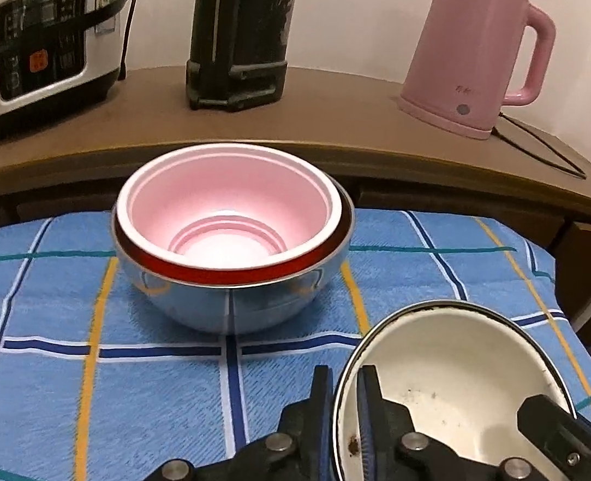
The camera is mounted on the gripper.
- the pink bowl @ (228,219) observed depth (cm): 22.0
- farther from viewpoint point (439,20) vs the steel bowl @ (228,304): point (439,20)
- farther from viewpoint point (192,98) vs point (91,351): point (192,98)
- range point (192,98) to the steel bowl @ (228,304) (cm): 26.7
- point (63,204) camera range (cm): 26.1
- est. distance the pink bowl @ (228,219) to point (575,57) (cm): 94.2
